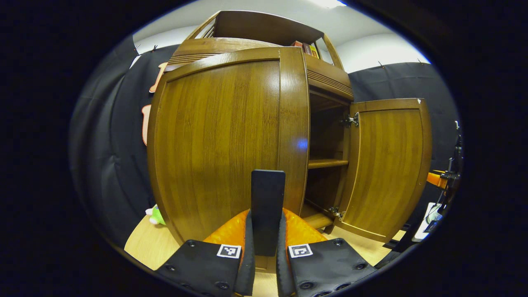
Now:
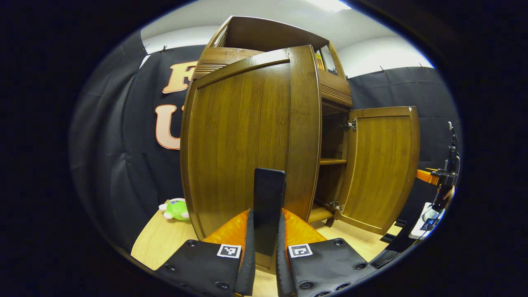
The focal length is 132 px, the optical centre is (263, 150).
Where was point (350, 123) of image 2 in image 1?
[351, 118]
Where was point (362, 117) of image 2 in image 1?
[365, 110]
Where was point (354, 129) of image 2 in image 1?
[357, 124]
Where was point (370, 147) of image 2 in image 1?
[375, 145]
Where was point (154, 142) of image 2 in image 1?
[141, 144]
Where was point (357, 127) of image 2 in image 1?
[360, 122]
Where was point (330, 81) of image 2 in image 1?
[327, 71]
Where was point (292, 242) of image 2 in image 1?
on the gripper
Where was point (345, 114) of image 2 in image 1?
[345, 108]
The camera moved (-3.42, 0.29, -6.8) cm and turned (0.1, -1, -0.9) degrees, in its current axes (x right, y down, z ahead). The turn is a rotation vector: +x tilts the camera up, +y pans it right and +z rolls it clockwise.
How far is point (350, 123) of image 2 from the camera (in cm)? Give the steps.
Same point in image 1: (351, 118)
Lens distortion: too large to triangulate
Depth by eye ≈ 40.7 cm
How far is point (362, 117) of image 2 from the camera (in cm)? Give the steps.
Same point in image 1: (365, 110)
Lens distortion: too large to triangulate
Depth by eye ≈ 36.0 cm
